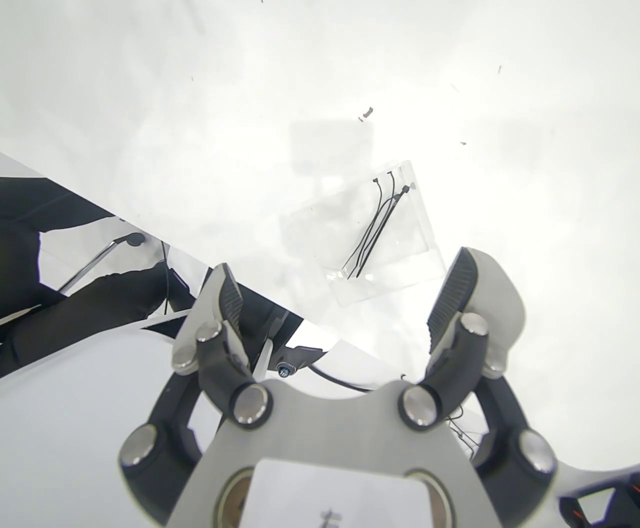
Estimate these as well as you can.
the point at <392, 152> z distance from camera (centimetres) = 17.8
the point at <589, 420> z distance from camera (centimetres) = 26.4
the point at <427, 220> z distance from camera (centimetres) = 19.5
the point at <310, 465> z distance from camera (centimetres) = 4.5
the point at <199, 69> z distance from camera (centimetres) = 17.1
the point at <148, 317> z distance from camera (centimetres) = 63.7
